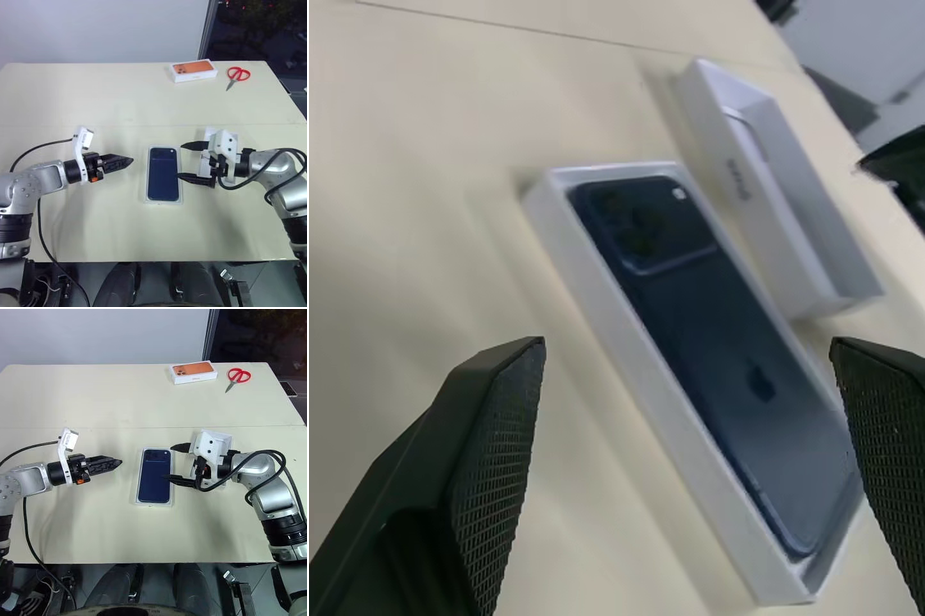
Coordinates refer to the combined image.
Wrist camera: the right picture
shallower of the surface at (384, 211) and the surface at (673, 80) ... The surface at (384, 211).
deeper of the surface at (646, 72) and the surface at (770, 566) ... The surface at (646, 72).
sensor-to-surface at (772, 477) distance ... 18.1 centimetres.
